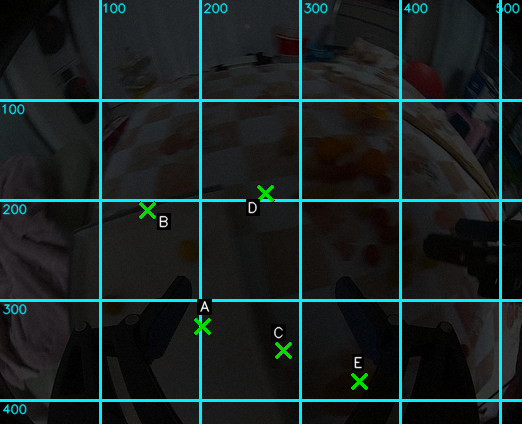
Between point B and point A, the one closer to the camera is point A.
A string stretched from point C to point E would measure 0.085 m.
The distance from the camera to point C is 0.153 m.
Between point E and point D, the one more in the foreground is point E.
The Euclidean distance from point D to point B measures 0.132 m.
